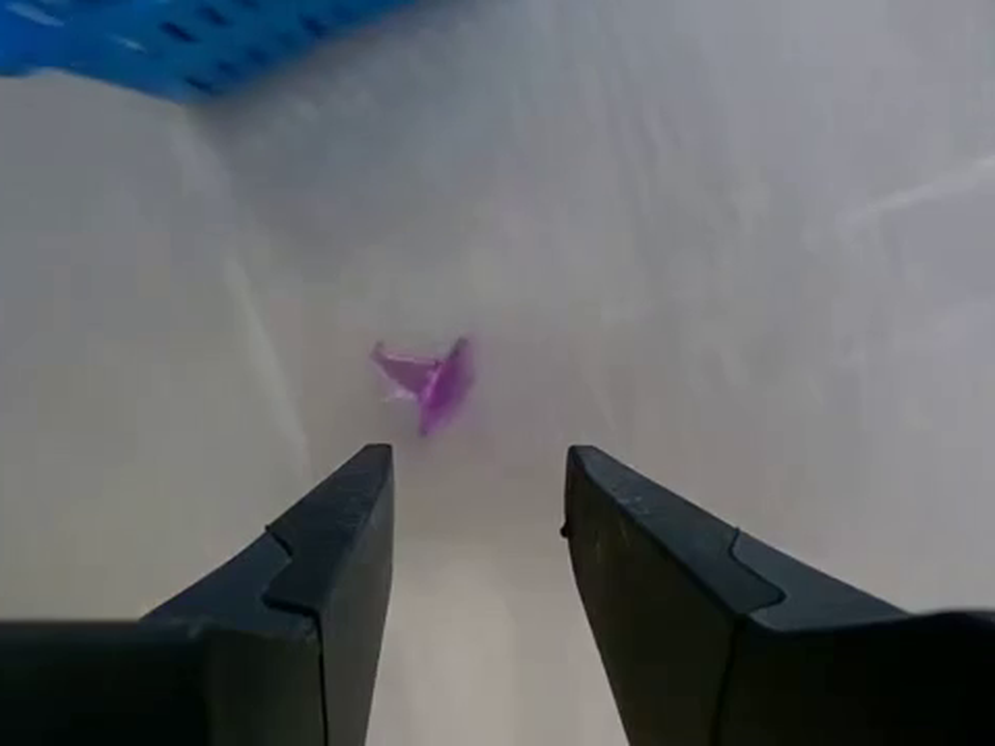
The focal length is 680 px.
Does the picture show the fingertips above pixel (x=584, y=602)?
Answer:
yes
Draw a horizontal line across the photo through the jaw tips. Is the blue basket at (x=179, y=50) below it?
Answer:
no
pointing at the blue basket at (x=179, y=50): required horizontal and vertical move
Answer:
left by 5.9 centimeters / up by 6.8 centimeters
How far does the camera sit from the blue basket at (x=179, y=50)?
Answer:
13.0 centimeters
